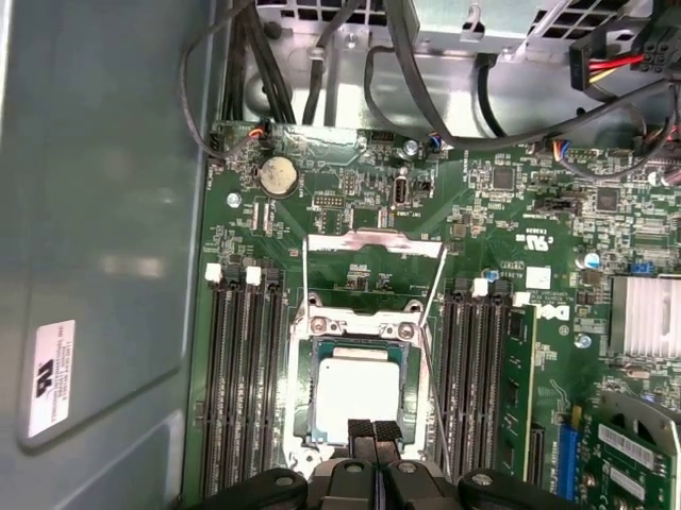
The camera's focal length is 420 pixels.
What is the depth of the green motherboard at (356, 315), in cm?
22.9
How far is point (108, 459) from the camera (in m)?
0.153
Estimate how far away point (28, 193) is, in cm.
10.3
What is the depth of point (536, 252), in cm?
22.9
